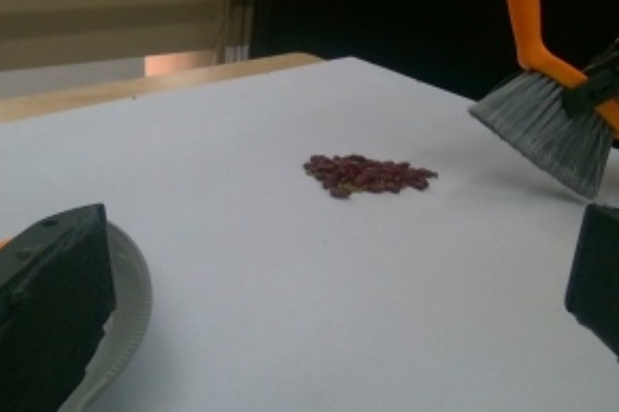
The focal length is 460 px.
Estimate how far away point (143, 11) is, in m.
1.609
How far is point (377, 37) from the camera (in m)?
1.228
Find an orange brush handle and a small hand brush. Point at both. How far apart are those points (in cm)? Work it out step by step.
Orange brush handle: at (537, 58), depth ≈ 37.3 cm
Small hand brush: at (558, 141), depth ≈ 38.7 cm
Gap in the image plane ≈ 7.0 cm
Depth gap = 38.7 − 37.3 = 1.4 cm
Distance = √(gap in the image plane² + depth gap²) = √(7.0² + 1.4²) = 7.1 cm
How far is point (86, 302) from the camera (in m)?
0.078
